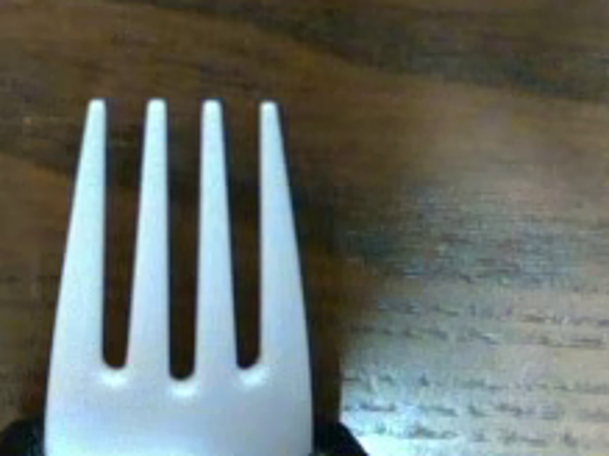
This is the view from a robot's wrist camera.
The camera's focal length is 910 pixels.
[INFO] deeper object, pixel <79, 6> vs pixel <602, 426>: pixel <602, 426>
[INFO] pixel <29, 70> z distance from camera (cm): 7.8
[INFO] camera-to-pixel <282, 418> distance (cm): 9.3
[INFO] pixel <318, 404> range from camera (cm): 9.7
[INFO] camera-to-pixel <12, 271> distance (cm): 8.6
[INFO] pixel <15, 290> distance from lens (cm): 8.7
